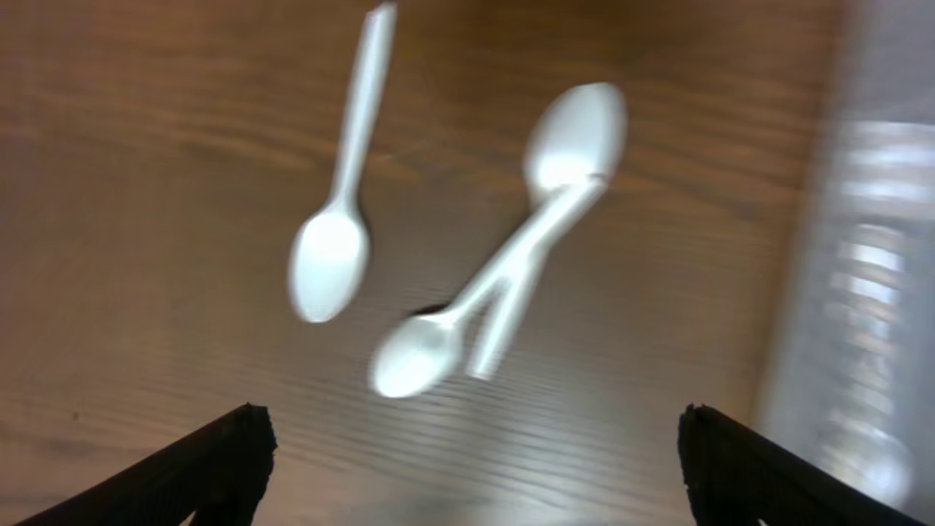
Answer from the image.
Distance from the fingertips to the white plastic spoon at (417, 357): 17 centimetres.
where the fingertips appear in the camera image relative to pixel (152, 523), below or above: Above.
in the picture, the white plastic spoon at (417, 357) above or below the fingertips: Above.
